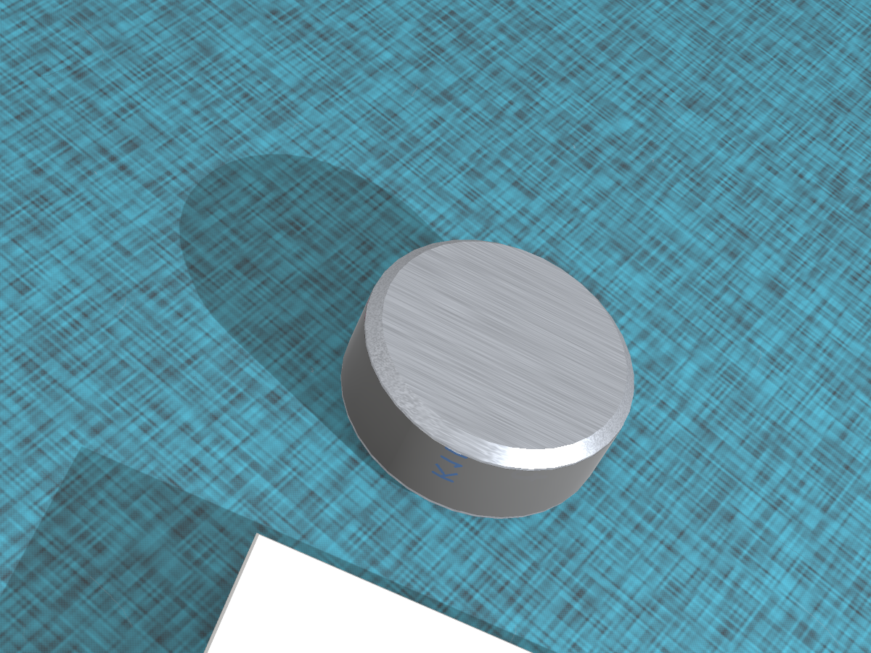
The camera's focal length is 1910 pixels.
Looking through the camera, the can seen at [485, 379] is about 557 millimetres away.
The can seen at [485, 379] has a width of 82 millimetres.
